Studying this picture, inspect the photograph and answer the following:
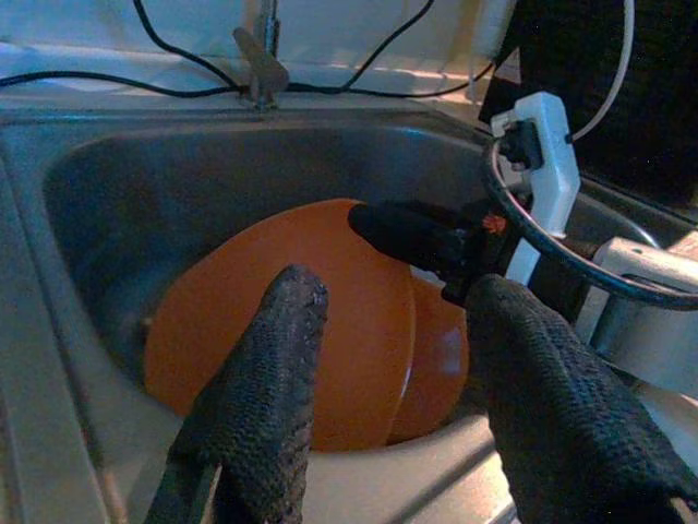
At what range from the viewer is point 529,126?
0.670ft

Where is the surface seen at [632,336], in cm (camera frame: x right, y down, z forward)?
(12.8, 3.2, 20.2)

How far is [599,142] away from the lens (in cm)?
51.7

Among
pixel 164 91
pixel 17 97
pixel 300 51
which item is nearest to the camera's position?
pixel 17 97

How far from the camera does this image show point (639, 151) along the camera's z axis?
0.49m

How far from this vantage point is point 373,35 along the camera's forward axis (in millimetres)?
599

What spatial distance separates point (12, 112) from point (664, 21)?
0.60m

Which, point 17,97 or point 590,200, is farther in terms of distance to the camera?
point 590,200

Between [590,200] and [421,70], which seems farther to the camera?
[421,70]

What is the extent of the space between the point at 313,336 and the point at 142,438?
10.7 centimetres

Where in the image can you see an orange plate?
(357, 338)

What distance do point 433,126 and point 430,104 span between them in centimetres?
9.6

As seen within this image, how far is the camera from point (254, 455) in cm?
5.8

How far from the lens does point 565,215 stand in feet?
0.68

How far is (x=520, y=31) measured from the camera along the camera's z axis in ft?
1.83

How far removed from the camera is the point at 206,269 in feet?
1.03

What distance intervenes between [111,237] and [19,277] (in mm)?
179

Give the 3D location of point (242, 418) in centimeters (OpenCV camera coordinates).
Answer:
(-1.5, 2.1, 6.1)
